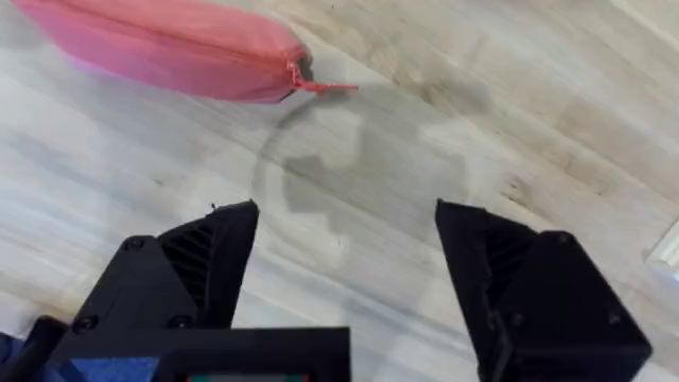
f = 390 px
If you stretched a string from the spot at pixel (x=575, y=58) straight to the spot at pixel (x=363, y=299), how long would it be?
around 0.351 m
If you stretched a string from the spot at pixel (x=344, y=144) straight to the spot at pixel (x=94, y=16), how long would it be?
around 0.241 m
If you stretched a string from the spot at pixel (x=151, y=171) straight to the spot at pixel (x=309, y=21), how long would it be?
around 0.224 m
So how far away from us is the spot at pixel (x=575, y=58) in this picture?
around 0.411 m
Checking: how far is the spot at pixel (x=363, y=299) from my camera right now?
around 0.454 m
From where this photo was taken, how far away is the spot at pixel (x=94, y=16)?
around 0.303 m
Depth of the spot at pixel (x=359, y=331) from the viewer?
around 0.462 m
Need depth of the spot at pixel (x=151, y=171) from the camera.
around 0.406 m
